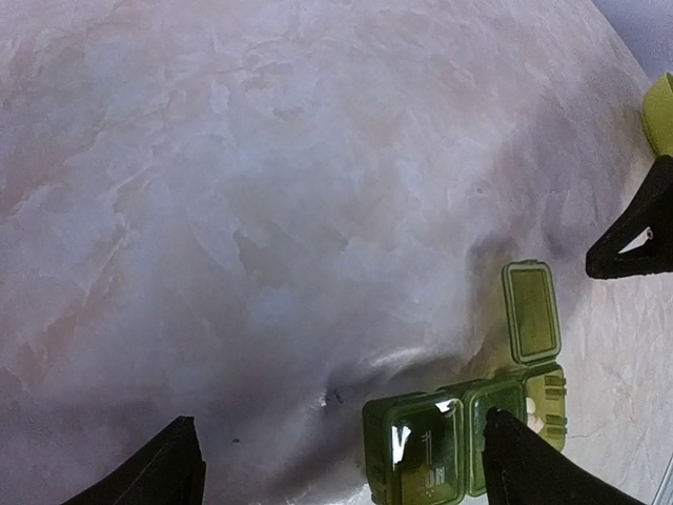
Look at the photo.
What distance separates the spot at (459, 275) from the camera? 14.7 centimeters
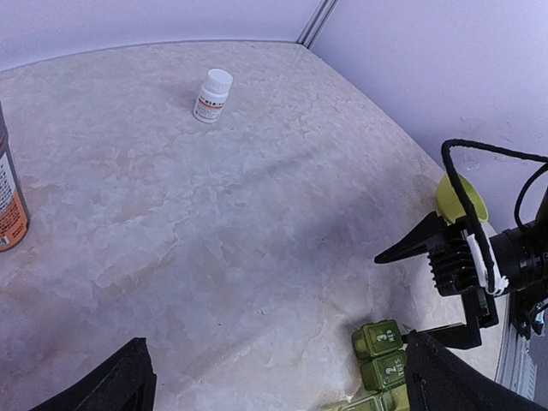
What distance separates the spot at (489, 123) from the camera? 55.1 centimeters
